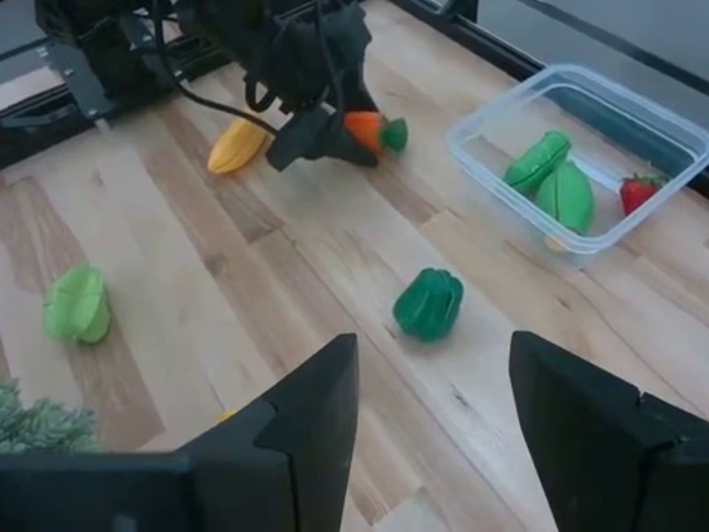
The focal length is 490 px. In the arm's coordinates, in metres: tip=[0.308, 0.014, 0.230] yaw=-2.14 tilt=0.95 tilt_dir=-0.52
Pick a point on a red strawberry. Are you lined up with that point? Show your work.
Red strawberry: pixel (633, 183)
Spot straight below the gripper: (434, 506)
Error right in the picture: about 0.186 m
Error up in the picture: about 0.248 m
Picture right, in the arm's axes = (cos(yaw), sin(yaw)) = (cos(-2.14), sin(-2.14)) = (-0.539, -0.842)
Picture up, in the arm's axes = (-sin(yaw), cos(yaw)) = (0.842, -0.539)
Move = error right * picture right + error up * picture up = 0.186 * (-0.539, -0.842) + 0.248 * (0.842, -0.539) = (0.109, -0.290) m
Goal = tip + move = (0.308, 0.014) + (0.109, -0.290) = (0.417, -0.276) m
Length of the move = sqrt(0.109^2 + (-0.290)^2) = 0.310 m
Lined up (within 0.02 m)? 0.310 >= 0.02, so no
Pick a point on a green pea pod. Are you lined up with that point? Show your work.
Green pea pod: pixel (564, 195)
Spot straight below the gripper: (434, 506)
Error right in the picture: about 0.116 m
Error up in the picture: about 0.223 m
Picture right, in the arm's axes = (cos(yaw), sin(yaw)) = (cos(-2.14), sin(-2.14)) = (-0.539, -0.842)
Picture up, in the arm's axes = (-sin(yaw), cos(yaw)) = (0.842, -0.539)
Move = error right * picture right + error up * picture up = 0.116 * (-0.539, -0.842) + 0.223 * (0.842, -0.539) = (0.125, -0.218) m
Goal = tip + move = (0.308, 0.014) + (0.125, -0.218) = (0.433, -0.204) m
Length of the move = sqrt(0.125^2 + (-0.218)^2) = 0.251 m
Lined up (within 0.02 m)? 0.251 >= 0.02, so no
